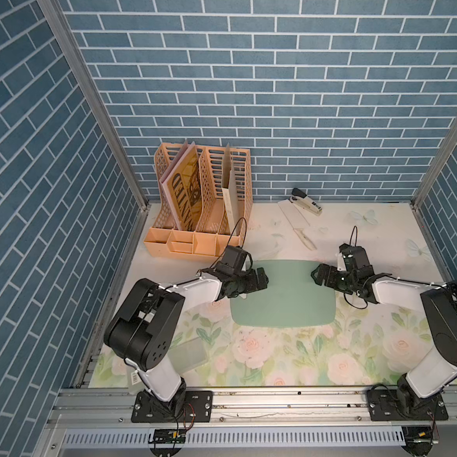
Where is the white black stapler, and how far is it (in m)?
(298, 197), 1.211 m
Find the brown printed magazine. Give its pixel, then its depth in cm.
(181, 183), 95.3 cm
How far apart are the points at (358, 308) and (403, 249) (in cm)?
39.6
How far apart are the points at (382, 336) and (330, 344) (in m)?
0.165
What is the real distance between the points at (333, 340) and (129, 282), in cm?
70.2
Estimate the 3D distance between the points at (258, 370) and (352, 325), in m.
0.317
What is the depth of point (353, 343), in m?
0.865
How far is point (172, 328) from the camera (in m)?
0.499
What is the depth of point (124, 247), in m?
1.128
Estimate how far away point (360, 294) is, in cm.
73.4
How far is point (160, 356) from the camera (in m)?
0.489
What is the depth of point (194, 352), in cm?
83.4
